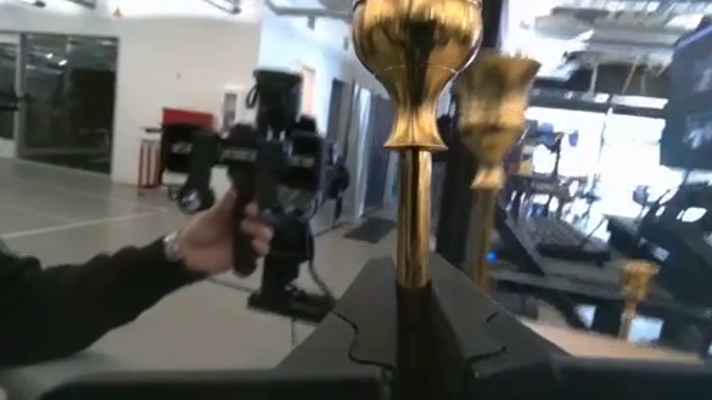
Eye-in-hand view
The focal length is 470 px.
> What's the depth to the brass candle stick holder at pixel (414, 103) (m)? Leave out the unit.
0.09
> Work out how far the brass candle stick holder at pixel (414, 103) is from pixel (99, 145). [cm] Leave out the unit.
645
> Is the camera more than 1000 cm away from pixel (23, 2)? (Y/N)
N.
